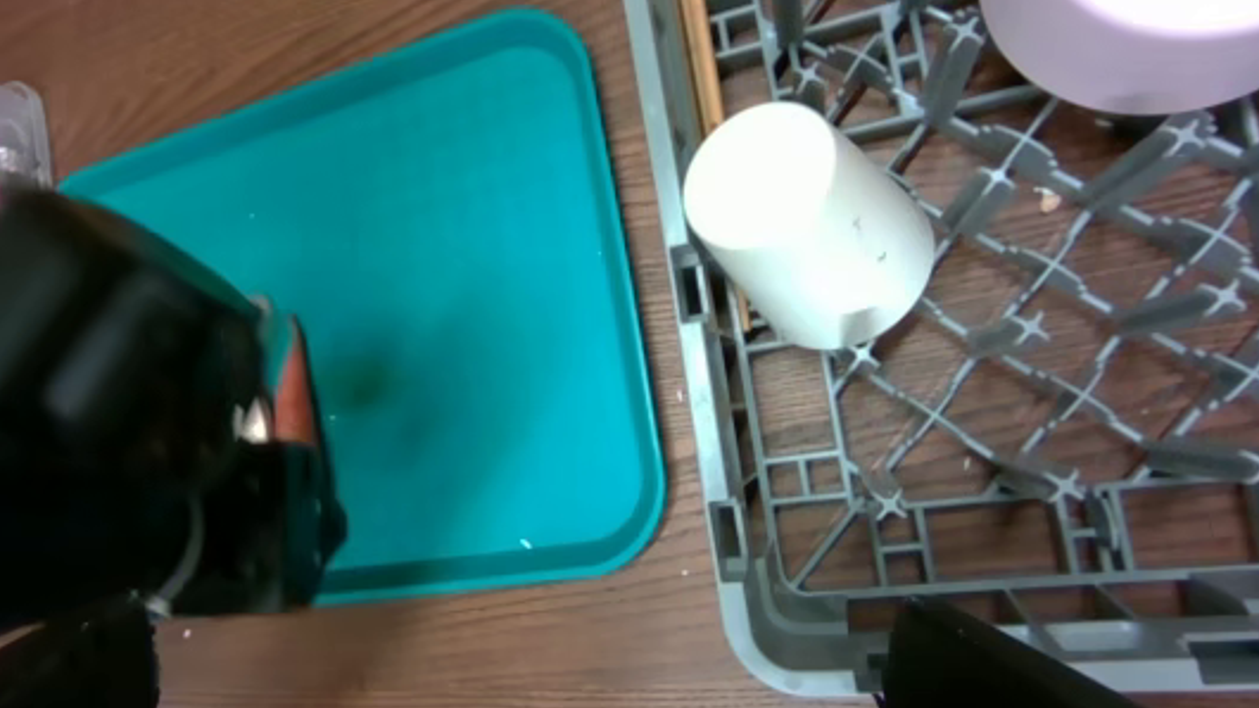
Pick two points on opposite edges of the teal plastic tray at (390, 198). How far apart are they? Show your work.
Real size ~ 30.9 cm
Opposite edges: (311, 85), (501, 584)
Size in pixels = sqrt((501 - 311)**2 + (584 - 85)**2) = 534 px
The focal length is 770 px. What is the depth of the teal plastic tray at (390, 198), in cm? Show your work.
Depth = focal length * real size / size in pixels = 770 * 30.9 / 534 = 44.6 cm
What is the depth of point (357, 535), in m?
0.445
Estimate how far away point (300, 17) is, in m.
0.488
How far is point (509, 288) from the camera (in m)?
0.420
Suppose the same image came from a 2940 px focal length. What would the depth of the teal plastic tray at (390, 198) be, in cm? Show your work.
Depth = focal length * real size / size in pixels = 2940 * 30.9 / 534 = 170.1 cm
